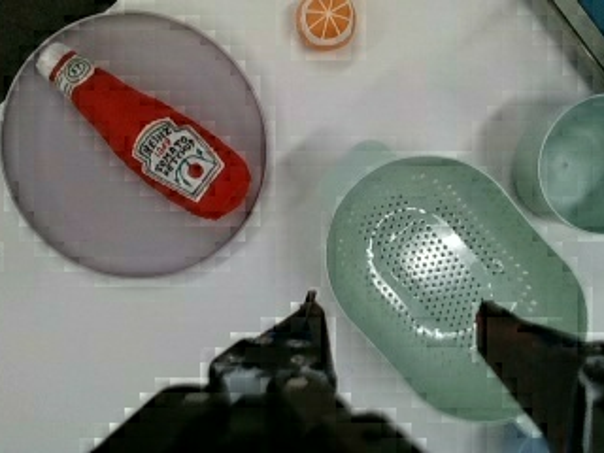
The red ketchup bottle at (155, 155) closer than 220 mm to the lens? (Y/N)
N

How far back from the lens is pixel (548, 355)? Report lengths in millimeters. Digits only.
142

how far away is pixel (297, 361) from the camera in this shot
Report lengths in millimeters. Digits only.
121

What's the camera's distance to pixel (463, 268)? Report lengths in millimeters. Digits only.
541

